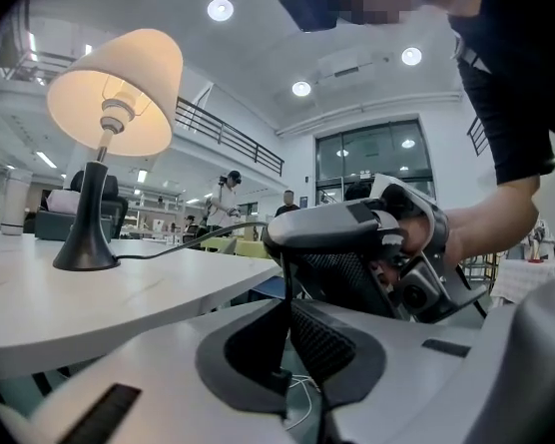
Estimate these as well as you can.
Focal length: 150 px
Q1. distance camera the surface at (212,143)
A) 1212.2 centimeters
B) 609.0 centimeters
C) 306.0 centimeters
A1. C) 306.0 centimeters

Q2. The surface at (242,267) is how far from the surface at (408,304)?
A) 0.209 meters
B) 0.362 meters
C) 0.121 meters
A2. A) 0.209 meters

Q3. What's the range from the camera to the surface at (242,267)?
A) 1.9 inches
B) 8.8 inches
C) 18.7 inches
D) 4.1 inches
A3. B) 8.8 inches

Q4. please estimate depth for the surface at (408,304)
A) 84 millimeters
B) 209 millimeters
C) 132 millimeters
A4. A) 84 millimeters

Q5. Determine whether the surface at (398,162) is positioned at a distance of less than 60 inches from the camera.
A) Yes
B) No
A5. B) No

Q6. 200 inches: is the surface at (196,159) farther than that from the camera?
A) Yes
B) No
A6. B) No

